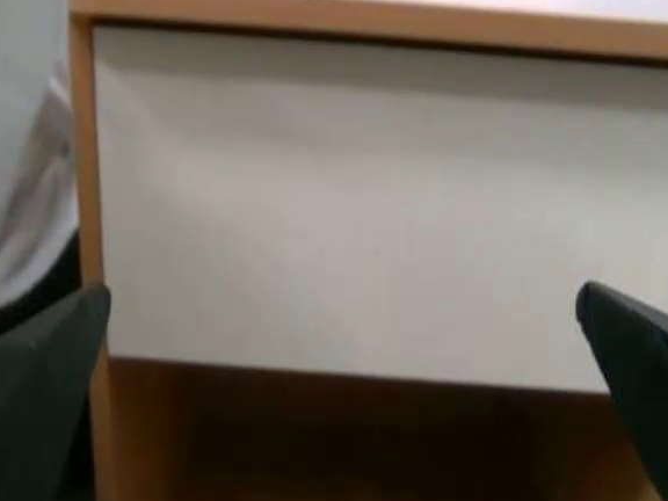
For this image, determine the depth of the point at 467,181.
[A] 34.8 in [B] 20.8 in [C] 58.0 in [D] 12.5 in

[D] 12.5 in

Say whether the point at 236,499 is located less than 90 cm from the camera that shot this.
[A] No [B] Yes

[B] Yes

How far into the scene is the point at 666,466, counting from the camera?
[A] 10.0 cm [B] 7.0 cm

[A] 10.0 cm

